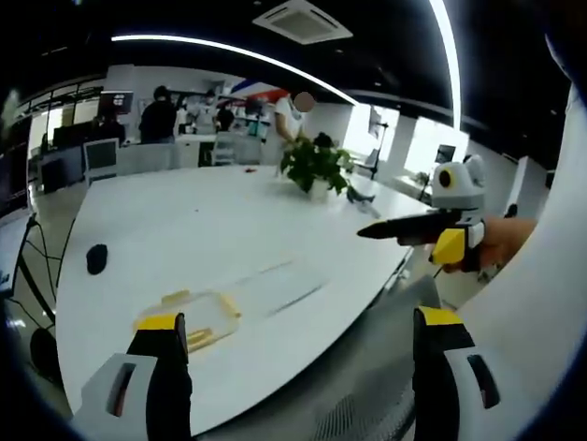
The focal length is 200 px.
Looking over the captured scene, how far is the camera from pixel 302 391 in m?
0.227

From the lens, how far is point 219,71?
147.93 inches

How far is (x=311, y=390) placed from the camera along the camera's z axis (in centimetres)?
22.6

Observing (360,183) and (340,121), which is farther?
(340,121)

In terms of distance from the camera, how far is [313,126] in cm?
614.2

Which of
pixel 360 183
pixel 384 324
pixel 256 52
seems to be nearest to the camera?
pixel 384 324

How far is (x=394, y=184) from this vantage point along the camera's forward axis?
3550mm

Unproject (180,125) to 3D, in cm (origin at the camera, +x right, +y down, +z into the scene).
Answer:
(-258.3, -214.3, 362.3)

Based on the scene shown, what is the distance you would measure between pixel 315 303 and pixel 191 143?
115.72 inches

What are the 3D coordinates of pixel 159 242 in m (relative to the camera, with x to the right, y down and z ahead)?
(-0.365, 0.057, 0.448)

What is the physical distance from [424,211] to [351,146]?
15.129 ft

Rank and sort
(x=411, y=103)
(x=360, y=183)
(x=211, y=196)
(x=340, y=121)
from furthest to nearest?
(x=340, y=121)
(x=411, y=103)
(x=360, y=183)
(x=211, y=196)

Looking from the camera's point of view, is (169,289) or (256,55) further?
(256,55)

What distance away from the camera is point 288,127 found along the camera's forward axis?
157.0cm

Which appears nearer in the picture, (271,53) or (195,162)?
(195,162)

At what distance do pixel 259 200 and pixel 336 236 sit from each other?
14.32 inches

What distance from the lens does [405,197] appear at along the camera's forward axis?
65.47 inches

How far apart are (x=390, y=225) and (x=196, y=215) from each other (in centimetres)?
58.8

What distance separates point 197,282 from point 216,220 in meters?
0.284

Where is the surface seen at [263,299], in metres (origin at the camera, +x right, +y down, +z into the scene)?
(-0.063, 0.160, 0.381)

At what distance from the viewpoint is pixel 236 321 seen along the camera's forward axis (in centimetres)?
31.7

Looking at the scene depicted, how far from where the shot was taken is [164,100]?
166.7cm

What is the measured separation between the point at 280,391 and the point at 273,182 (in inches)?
40.93
